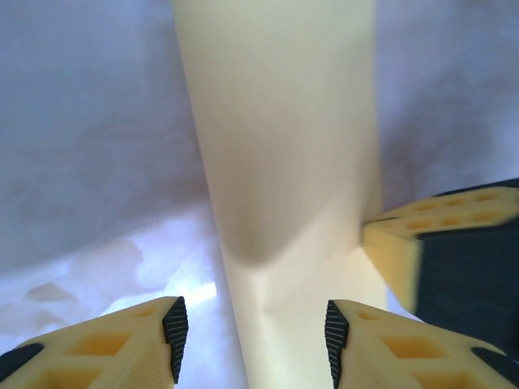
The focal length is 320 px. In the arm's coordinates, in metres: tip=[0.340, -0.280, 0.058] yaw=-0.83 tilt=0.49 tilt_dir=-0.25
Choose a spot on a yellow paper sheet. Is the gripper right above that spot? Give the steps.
Yellow paper sheet: at (278, 70)
Where the gripper would land: (214, 260)
Offset right in the image ≈ 0.026 m
Offset up in the image ≈ 0.076 m
Image right, in the arm's axes = (cos(yaw), sin(yaw)) = (cos(-0.83), sin(-0.83)) = (0.675, -0.738)
Image up, in the arm's axes = (-sin(yaw), cos(yaw)) = (0.738, 0.675)
Move = offset right × image right + offset up × image up = 0.026 × (0.675, -0.738) + 0.076 × (0.738, 0.675) = (0.074, 0.032) m
New position = tip + move = (0.340, -0.280) + (0.074, 0.032) = (0.414, -0.248) m
Length of the move = √(0.074² + 0.032²) = 0.081 m
Lined up (within 0.02 m)? 0.081 ≥ 0.02, so no
